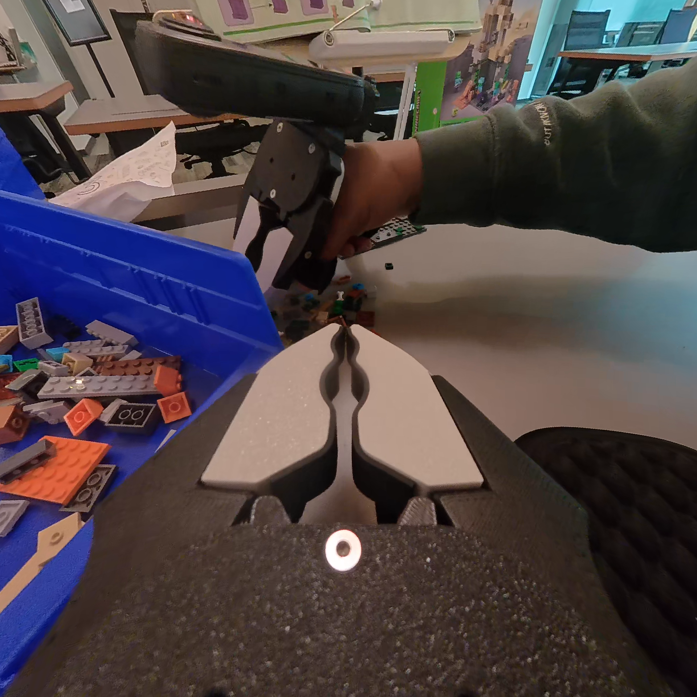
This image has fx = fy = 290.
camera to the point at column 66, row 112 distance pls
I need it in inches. Approximately 121.5 inches.
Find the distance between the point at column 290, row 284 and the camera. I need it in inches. Its depth is about 8.7 inches.
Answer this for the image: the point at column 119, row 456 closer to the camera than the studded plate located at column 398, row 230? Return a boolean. True
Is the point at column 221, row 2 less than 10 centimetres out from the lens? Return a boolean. False
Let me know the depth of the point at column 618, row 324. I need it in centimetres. 24.8 centimetres from the camera.
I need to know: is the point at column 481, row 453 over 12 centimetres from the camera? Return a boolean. False
